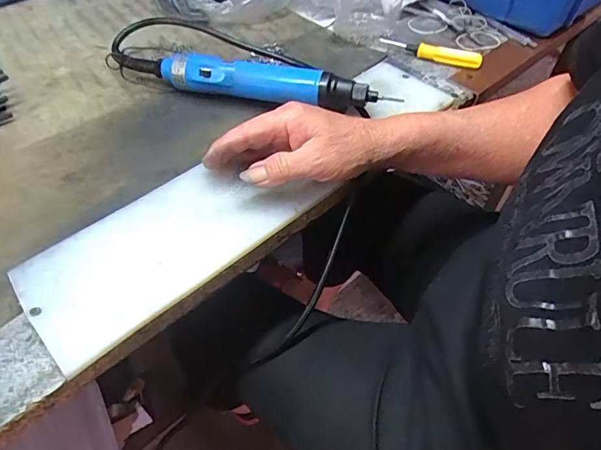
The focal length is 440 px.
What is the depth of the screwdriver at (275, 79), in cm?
42.5
